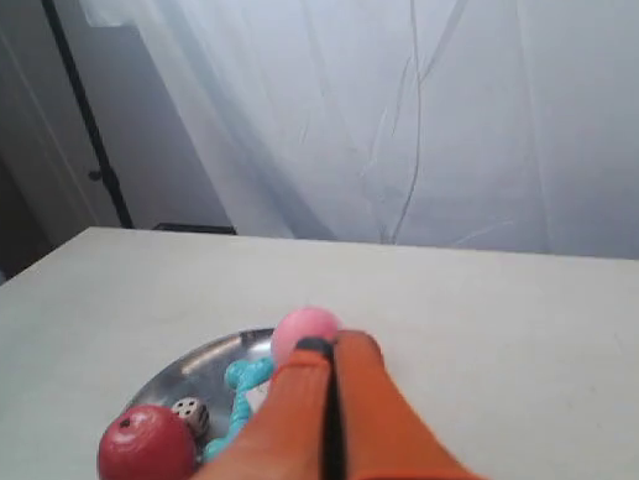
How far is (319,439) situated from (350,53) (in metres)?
0.825

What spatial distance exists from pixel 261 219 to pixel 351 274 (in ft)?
1.297

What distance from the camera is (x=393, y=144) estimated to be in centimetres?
89.4

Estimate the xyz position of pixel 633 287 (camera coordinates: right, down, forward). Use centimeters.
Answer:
(32.1, 4.9, 62.2)

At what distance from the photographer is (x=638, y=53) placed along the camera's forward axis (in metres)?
0.660

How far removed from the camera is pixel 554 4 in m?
0.679

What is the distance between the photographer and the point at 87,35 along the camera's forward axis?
3.732ft

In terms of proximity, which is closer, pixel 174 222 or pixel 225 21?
pixel 225 21

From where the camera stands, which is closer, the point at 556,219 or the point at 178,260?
the point at 556,219

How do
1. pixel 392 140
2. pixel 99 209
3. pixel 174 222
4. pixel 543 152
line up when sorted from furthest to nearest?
pixel 99 209 → pixel 174 222 → pixel 392 140 → pixel 543 152

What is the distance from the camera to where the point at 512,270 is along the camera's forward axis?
2.300ft

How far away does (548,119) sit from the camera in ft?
2.466

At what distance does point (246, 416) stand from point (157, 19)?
0.730 metres

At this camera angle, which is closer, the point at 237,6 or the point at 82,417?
the point at 82,417

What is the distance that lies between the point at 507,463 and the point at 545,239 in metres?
0.434

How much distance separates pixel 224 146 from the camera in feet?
3.582

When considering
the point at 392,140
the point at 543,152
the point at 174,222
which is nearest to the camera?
the point at 543,152

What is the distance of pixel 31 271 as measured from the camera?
1.056 m

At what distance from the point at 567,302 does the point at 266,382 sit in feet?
1.041

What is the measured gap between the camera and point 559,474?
0.462m

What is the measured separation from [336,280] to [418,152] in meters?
0.238

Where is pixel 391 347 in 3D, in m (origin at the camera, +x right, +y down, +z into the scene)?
(0.075, 0.112, 0.638)

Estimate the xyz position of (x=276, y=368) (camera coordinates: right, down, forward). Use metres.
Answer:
(-0.042, 0.124, 0.598)
